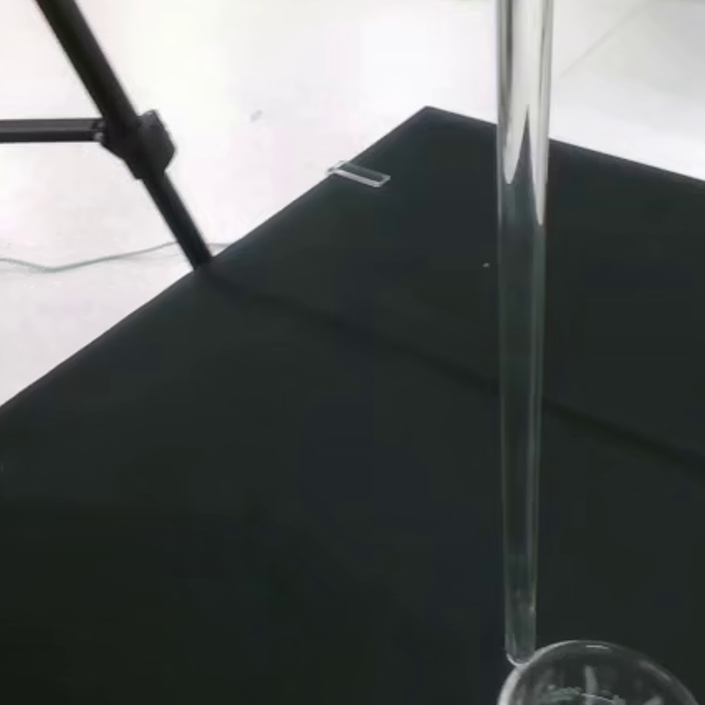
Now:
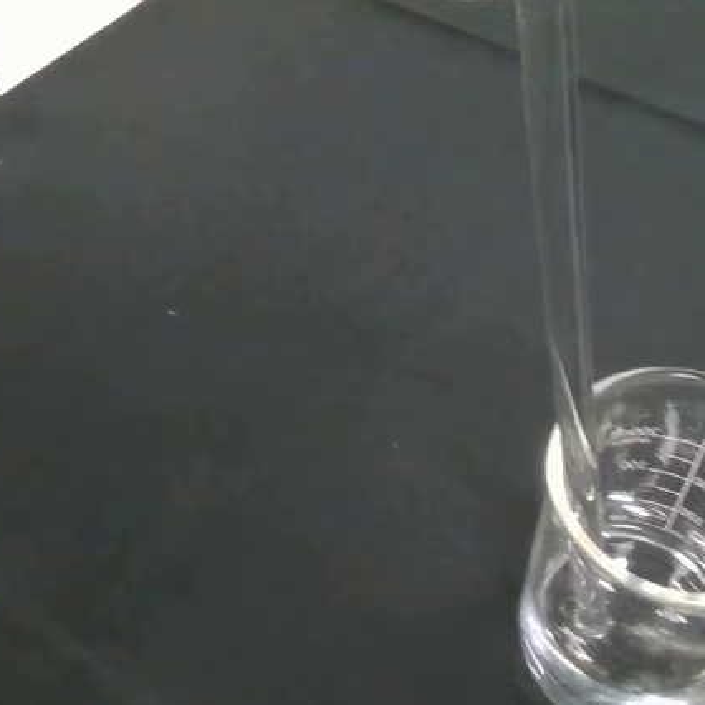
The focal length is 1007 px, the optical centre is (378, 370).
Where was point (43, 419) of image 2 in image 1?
[53, 697]
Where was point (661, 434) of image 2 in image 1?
[581, 692]
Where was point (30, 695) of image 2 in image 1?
out of view
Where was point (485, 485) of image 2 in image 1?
out of view
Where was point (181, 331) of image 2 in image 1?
[170, 611]
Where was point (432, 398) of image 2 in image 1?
[390, 662]
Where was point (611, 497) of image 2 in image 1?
out of view
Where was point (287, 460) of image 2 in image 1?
out of view
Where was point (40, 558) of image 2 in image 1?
out of view
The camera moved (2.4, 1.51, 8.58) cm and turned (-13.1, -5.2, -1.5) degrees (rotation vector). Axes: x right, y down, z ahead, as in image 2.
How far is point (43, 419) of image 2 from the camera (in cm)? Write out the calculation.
Same point in image 1: (53, 697)
Lens distortion: small
Corrected for the turn = (53, 697) rotated by (13.1, 5.2, 1.5) degrees = (159, 445)
Disparity in x = 159 - 43 = 116 px
Pixels from centre = 159 - 378 = -219 px
Depth = (focal length * move right - pixels from centre * move ahead) / disparity = (1007 * 2.4 - (-219) * 8.58) / 116 = (2416.8 - (-1879.02)) / 116 = 4295.82 / 116 = 37.0 cm
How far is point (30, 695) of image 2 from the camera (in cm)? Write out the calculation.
Same point in image 1: out of view, so can't triangulate
Estimated depth ≈ 30.7 cm
